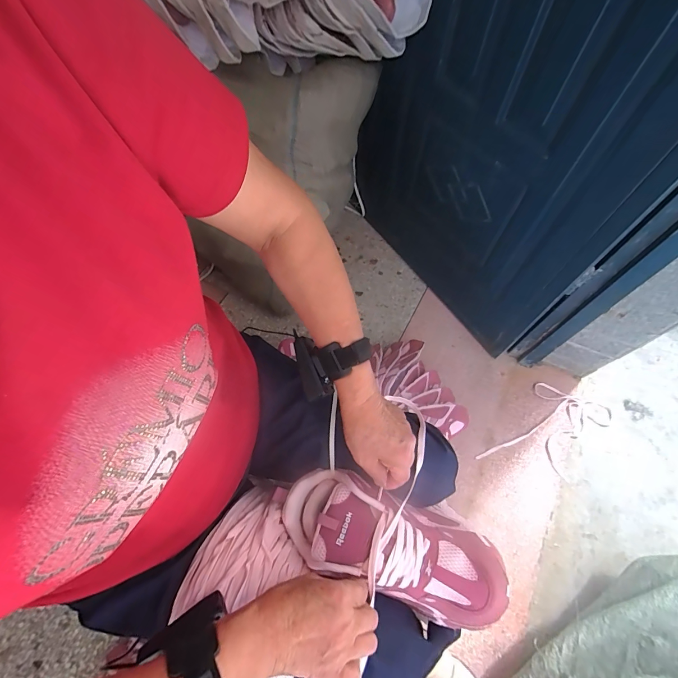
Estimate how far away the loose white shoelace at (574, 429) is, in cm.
88.7
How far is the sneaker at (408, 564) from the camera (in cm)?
40.8
